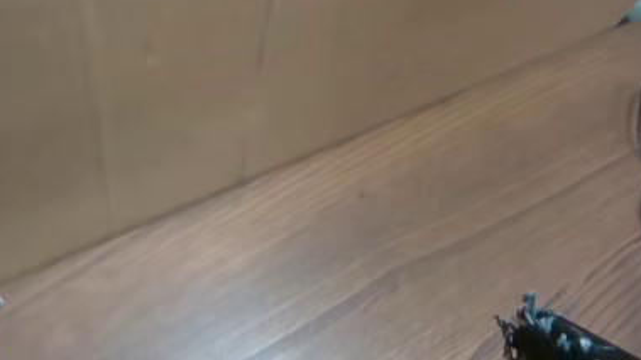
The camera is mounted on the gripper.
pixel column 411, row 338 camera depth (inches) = 21.5
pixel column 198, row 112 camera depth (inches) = 18.1
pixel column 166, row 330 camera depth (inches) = 19.6
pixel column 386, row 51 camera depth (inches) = 21.9
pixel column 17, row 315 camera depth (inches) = 18.7
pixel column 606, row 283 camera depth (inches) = 24.8
